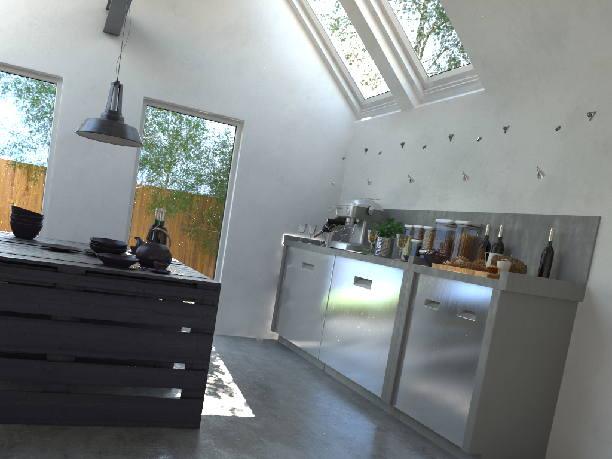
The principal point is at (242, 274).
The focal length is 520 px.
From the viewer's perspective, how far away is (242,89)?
5012mm

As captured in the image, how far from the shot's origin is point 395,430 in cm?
330

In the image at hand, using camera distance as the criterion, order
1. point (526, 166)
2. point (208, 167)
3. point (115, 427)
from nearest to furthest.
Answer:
point (115, 427), point (526, 166), point (208, 167)

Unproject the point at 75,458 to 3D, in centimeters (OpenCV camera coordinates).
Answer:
(-73, 80, 227)

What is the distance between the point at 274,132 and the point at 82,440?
12.0 ft

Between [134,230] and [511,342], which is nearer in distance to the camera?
[511,342]

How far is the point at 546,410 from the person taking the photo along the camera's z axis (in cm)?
295

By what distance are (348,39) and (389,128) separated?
926mm

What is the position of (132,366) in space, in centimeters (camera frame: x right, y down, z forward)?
(-55, 47, 265)

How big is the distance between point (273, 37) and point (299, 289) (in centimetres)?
244

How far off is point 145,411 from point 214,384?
0.98 meters

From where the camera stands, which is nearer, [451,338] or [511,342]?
[511,342]

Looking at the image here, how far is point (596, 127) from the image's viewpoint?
9.64 ft

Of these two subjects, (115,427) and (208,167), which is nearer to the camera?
(115,427)

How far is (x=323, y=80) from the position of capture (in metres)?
5.27

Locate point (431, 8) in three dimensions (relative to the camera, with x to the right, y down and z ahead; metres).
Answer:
(1.43, -1.96, 3.87)

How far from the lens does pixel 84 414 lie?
260cm

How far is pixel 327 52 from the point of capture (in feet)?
17.0

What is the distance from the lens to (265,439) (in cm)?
281

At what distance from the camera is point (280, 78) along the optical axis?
5123mm

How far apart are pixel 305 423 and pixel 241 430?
465mm

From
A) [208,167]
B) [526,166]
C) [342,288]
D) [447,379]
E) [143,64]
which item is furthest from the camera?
[208,167]

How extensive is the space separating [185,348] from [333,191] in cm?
327
